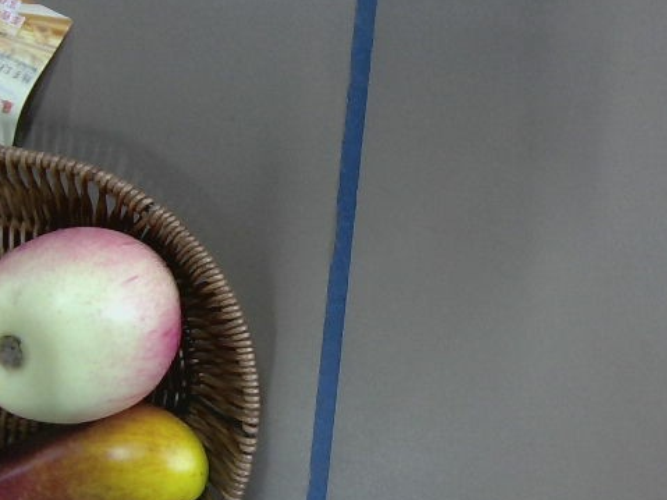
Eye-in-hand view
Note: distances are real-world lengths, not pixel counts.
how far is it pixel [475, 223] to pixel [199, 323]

about 144 millimeters

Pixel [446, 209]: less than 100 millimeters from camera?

no

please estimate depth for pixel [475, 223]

about 324 millimeters

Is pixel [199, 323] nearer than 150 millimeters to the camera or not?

no

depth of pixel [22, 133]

about 336 millimeters

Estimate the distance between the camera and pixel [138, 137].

about 332 millimeters

